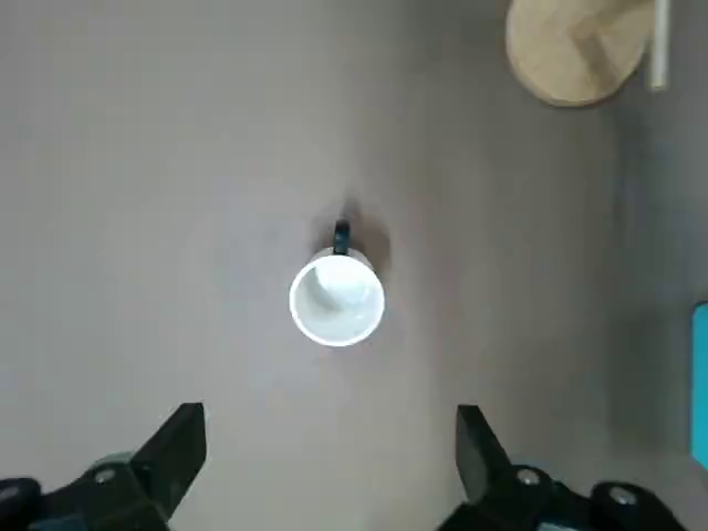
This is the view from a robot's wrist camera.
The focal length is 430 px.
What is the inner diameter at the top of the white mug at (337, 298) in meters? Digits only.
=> 0.091
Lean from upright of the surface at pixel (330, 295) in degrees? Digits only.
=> 89
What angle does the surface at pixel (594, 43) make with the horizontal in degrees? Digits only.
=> 1
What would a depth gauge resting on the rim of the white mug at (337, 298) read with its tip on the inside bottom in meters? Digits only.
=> 0.077
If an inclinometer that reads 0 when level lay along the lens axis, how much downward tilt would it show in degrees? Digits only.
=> 78
